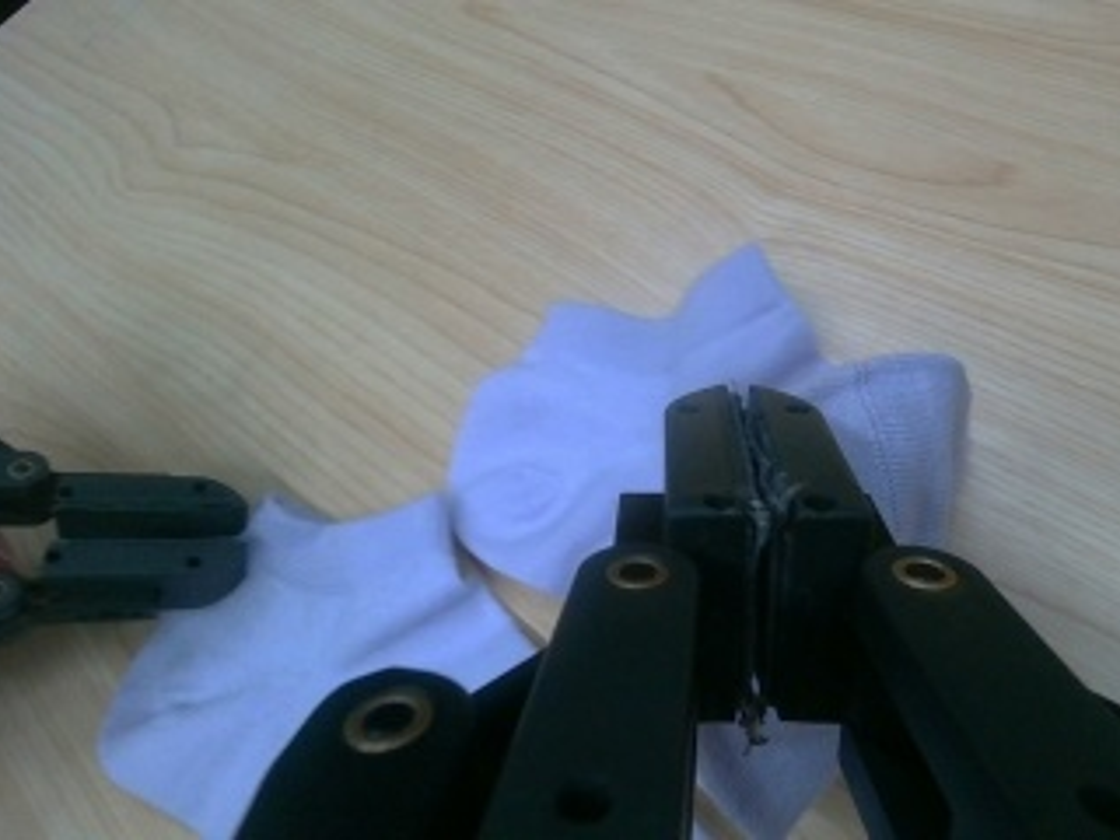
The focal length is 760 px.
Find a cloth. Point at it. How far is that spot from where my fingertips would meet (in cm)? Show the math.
Where the fingertips would meet: pixel (719, 477), depth ≈ 11.2 cm
Cloth: pixel (355, 603), depth ≈ 17.8 cm
Ahead = object depth - fingertip depth = 17.8 - 11.2 = 6.6 cm
Right of the fingertips ≈ -8.0 cm
Down from the fingertips ≈ 3.5 cm
Total distance = sqrt(ahead^2 + right^2 + down^2) = sqrt(6.6^2 + (-8.0)^2 + 3.5^2) = 10.9 cm
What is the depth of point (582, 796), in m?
0.051
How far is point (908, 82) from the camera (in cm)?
21.7
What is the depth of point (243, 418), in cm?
22.6
